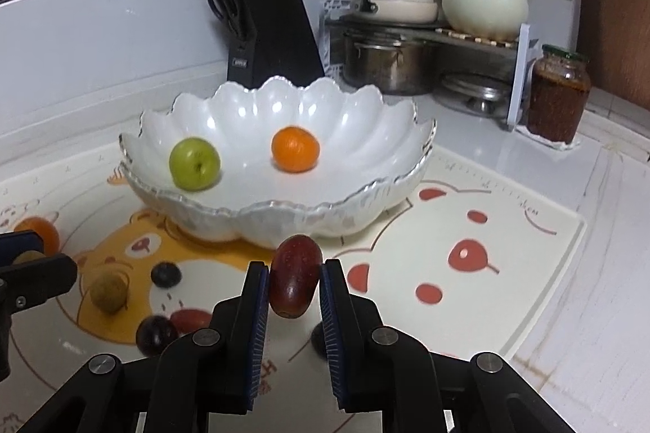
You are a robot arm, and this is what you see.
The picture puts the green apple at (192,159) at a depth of 29.9 cm.
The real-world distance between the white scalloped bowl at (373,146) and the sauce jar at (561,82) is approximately 32.2 cm.
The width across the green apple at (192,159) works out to 4.7 cm.
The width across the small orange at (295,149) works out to 4.7 cm.
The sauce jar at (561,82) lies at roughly 37.8 cm from the camera.
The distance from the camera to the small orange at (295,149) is 33.0 cm.
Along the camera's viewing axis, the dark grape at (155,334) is 16.7 cm out.
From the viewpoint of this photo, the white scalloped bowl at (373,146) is 36.3 cm away.
